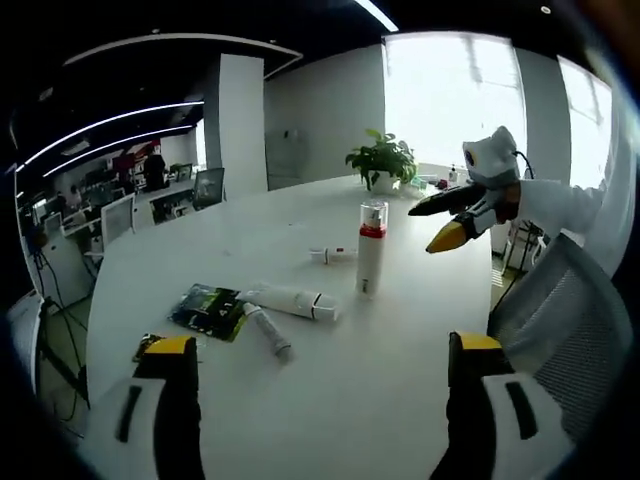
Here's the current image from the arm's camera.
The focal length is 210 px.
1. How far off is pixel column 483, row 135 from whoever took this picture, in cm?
161.7 centimetres.
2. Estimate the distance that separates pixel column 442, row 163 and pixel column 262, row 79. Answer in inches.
109.6 inches.
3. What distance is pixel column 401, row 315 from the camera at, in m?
0.309 metres.
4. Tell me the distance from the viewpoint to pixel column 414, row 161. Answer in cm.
110.1 centimetres.
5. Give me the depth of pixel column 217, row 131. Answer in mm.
2319 millimetres.
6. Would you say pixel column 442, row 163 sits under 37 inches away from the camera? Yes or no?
No.
